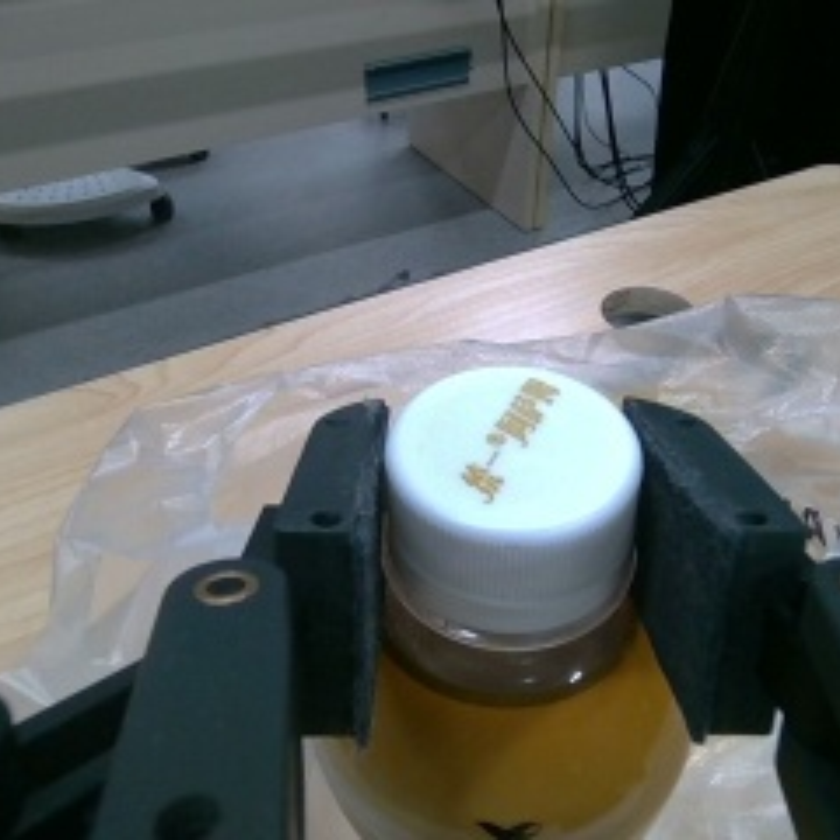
How must the golden liquid at pixel (561, 768) translate in the camera frame (left/right, up/down, forward/back) to arrive where the white cap at pixel (512, 446) is?

Left 0.5cm, then up 3.5cm, then forward 0.6cm

So the gripper opens to 1cm. Is the white cap at pixel (512, 446) too wide for it? Reply YES or NO.

YES

